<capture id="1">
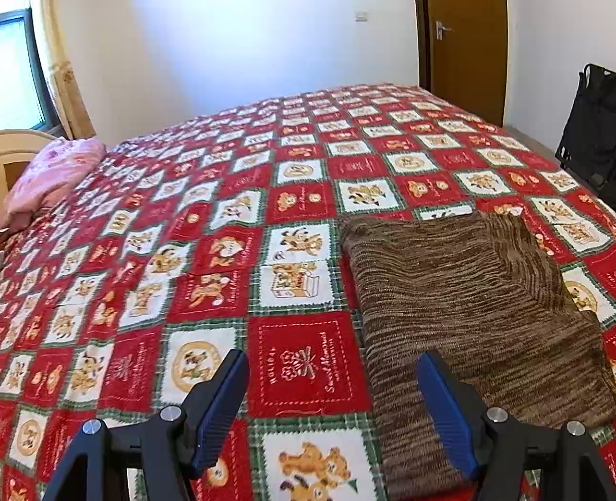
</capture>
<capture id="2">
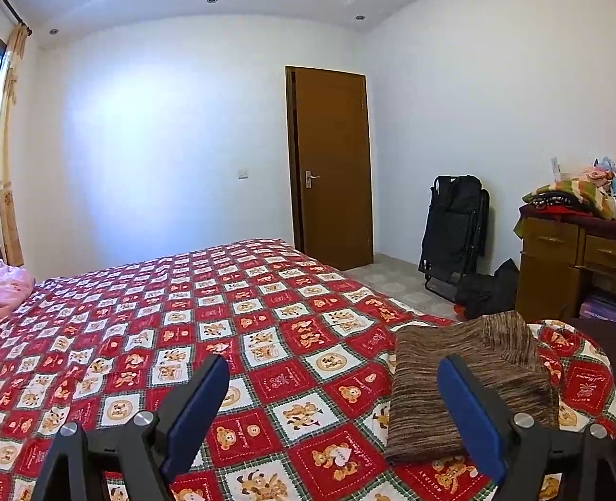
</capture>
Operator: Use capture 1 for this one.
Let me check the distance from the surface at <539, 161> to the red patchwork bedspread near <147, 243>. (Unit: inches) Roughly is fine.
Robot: around 30 in
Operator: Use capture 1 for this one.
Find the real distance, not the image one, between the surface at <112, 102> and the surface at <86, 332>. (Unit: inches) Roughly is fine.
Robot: around 91 in
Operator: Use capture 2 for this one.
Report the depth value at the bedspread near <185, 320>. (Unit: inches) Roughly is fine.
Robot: around 27 in
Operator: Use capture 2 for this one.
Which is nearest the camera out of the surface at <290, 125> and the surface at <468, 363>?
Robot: the surface at <468, 363>
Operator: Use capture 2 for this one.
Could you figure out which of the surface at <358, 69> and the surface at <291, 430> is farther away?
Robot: the surface at <358, 69>
